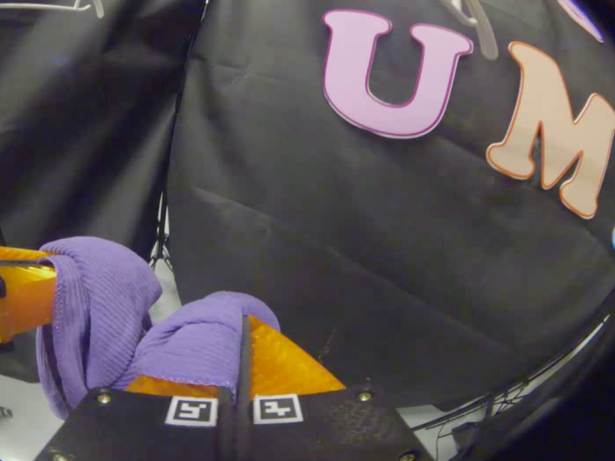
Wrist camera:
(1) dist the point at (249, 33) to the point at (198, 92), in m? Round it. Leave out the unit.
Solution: 0.22
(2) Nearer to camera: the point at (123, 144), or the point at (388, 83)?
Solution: point at (388, 83)
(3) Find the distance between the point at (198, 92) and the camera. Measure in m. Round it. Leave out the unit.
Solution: 0.59
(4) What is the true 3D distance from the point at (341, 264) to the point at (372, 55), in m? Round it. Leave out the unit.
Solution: 0.50
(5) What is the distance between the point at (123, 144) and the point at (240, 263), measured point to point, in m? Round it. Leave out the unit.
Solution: 0.45
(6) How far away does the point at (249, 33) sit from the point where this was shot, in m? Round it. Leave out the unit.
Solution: 0.50
